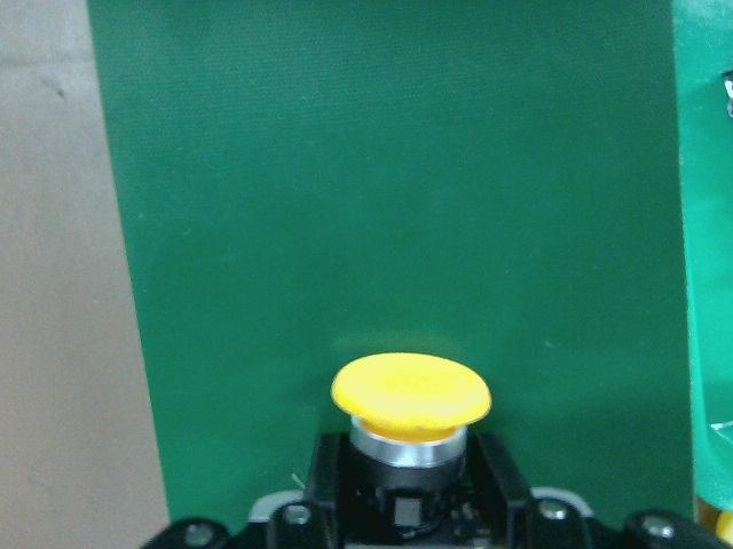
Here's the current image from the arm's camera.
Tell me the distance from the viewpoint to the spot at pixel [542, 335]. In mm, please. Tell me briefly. Depth: 144 millimetres.
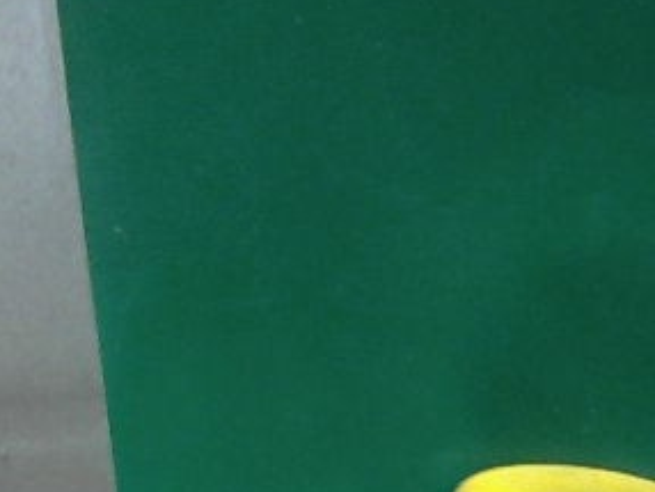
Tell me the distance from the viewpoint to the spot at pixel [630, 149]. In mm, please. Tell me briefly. Depth: 167 millimetres.
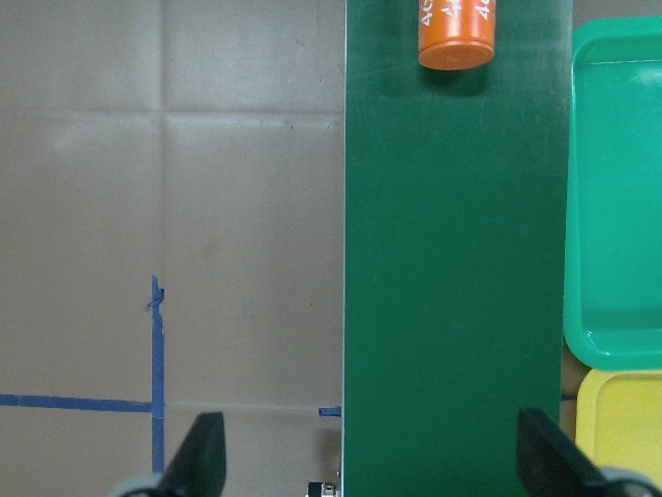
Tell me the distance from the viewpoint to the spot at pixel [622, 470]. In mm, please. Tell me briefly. Depth: 394 millimetres.
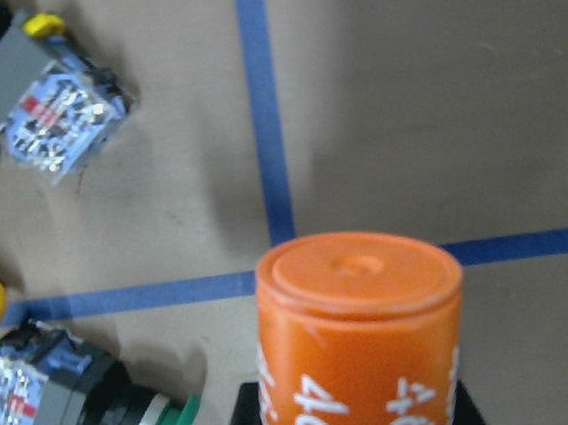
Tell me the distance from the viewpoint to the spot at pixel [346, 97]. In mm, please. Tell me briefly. Depth: 190 millimetres.
